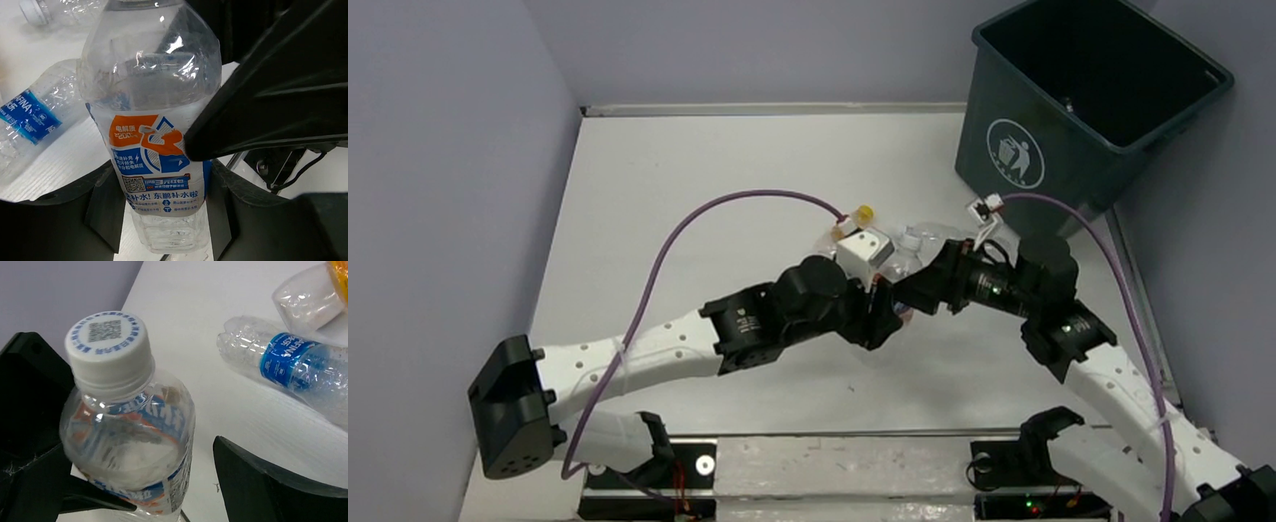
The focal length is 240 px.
- the blue-labelled bottle at (289, 362) offset from fingertips along pointing direction: 0.111 metres
- required lateral move for the blue-labelled bottle at (289, 362): right
